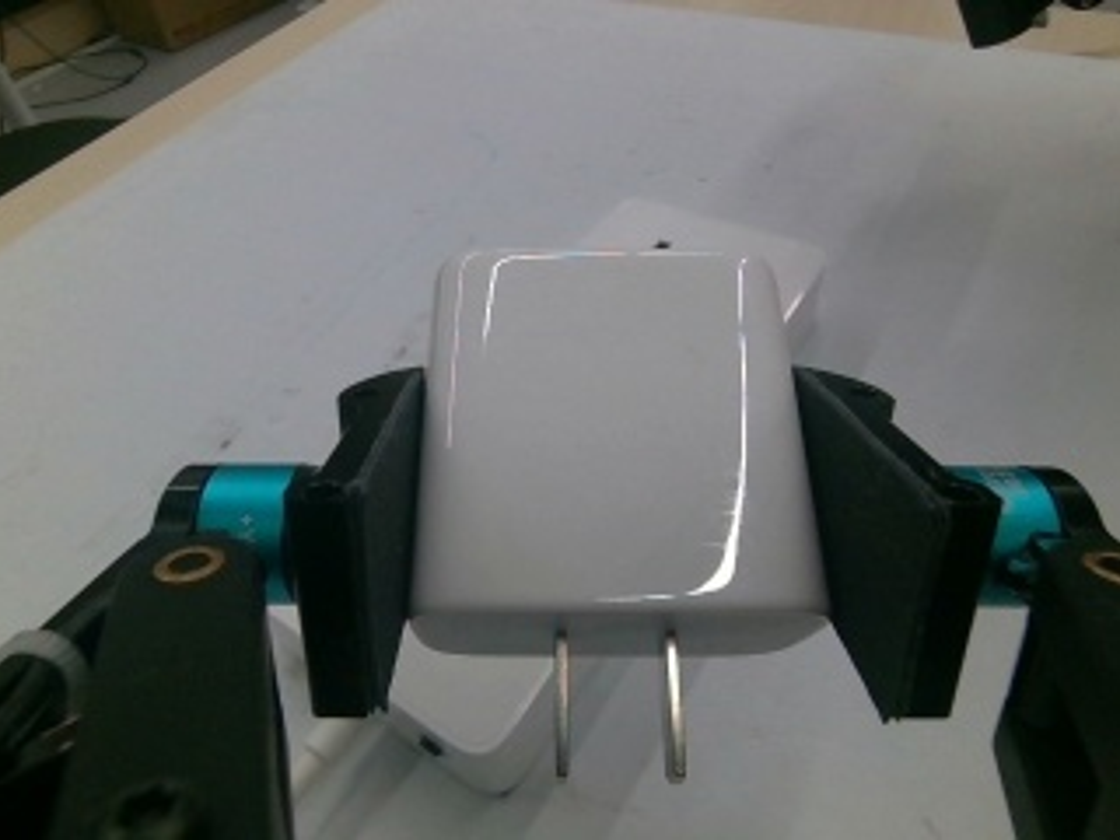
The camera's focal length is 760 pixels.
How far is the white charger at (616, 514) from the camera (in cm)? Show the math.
Real span ≈ 4.1 cm
Opposite edges: (421, 514), (810, 514)
Apparent span = 810 - 421 = 389 px
Distance = focal length × real span / apparent span = 760 × 4.1 / 389 = 8.0 cm
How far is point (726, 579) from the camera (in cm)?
7.6
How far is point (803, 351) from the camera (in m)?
0.29
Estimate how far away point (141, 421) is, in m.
0.30
